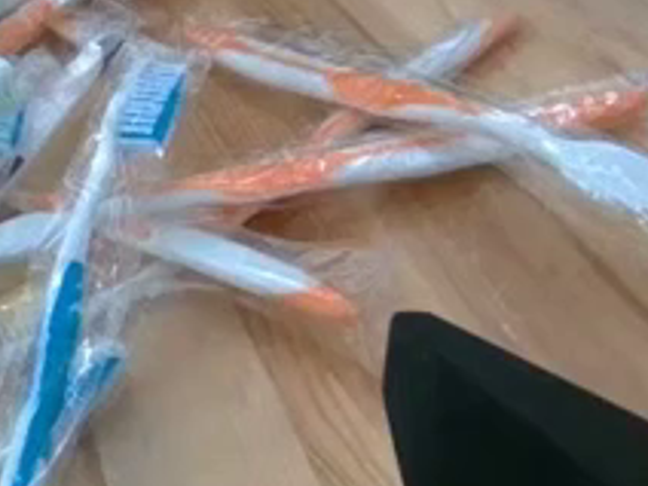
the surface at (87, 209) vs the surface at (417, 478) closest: surface at (417, 478)
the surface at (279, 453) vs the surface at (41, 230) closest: surface at (279, 453)
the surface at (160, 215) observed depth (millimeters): 256
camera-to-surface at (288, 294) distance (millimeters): 242
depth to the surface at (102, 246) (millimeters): 245
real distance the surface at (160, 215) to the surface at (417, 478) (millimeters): 163
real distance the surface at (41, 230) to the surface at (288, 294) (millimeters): 71
